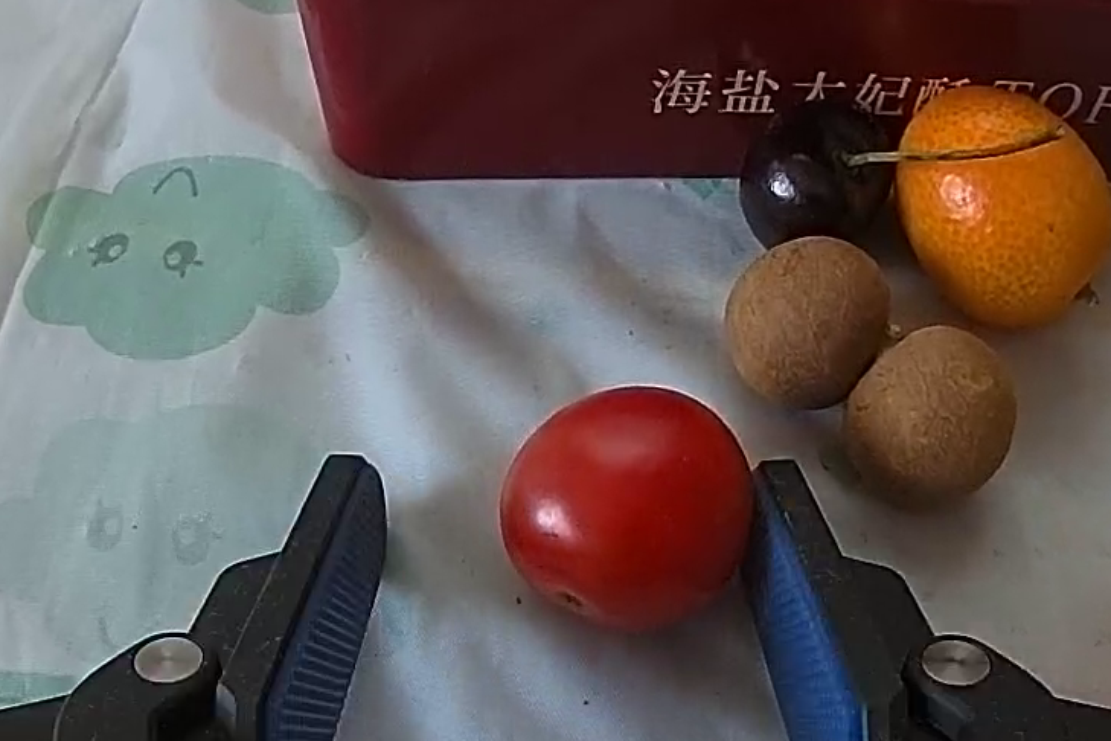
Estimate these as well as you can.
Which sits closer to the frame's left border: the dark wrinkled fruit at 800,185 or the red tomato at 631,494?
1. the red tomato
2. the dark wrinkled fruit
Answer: 1
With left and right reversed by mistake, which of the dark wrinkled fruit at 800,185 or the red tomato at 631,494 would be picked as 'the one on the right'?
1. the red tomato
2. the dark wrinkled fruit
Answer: 1
